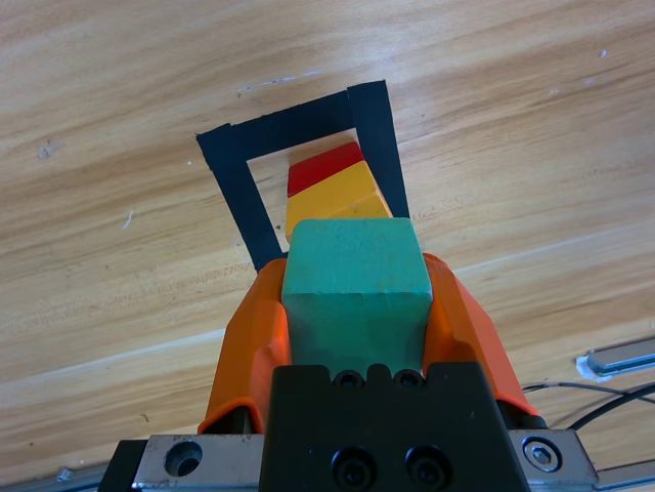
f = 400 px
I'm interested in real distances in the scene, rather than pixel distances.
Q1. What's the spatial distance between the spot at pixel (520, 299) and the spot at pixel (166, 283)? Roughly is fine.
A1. approx 244 mm

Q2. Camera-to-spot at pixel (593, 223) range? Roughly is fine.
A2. The camera is 256 mm from the spot at pixel (593, 223).

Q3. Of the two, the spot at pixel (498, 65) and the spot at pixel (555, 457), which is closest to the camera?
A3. The spot at pixel (555, 457) sits closer.

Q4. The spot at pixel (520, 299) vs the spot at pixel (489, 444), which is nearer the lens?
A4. The spot at pixel (489, 444).

